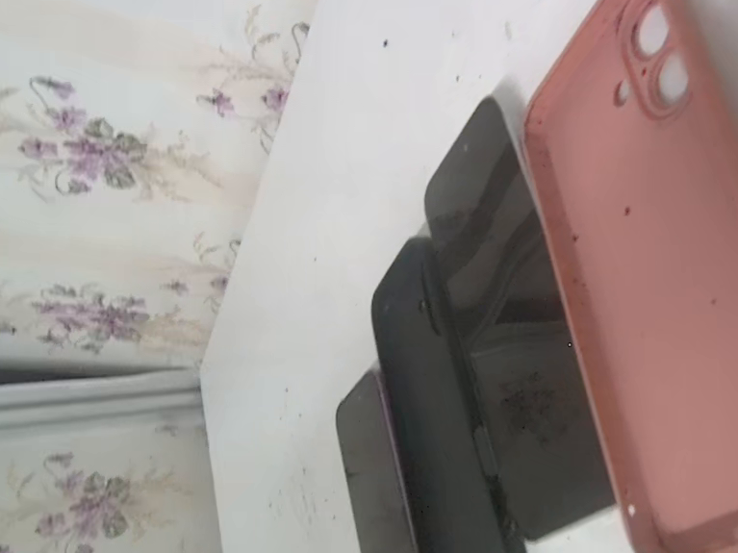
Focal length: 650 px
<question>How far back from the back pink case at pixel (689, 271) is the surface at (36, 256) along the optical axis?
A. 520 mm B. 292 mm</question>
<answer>A</answer>
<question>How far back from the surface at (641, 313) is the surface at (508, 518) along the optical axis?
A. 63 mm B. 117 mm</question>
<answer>A</answer>
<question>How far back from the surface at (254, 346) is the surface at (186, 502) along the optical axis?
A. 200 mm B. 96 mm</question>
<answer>A</answer>
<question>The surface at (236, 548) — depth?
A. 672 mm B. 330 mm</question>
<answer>A</answer>
